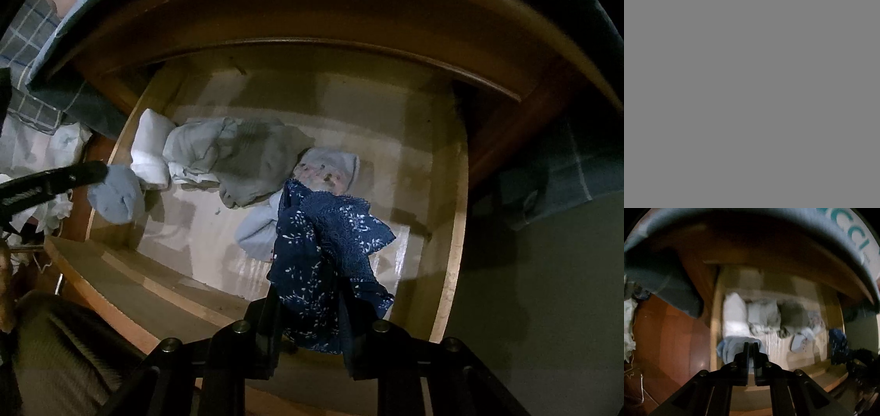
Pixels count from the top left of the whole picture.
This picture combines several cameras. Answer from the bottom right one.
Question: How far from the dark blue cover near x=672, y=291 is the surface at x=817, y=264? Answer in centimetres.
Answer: About 21.2 centimeters

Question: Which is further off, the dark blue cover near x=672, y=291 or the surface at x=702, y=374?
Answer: The dark blue cover near x=672, y=291

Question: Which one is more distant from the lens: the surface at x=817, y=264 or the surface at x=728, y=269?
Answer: The surface at x=728, y=269

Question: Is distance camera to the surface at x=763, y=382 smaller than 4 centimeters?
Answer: No

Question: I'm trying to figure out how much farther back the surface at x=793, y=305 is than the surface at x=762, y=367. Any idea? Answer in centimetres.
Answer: About 14.5 centimeters

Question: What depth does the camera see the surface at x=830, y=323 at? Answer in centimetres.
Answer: About 26.3 centimeters

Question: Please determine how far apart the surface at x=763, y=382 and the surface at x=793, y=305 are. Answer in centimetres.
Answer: About 20.2 centimeters

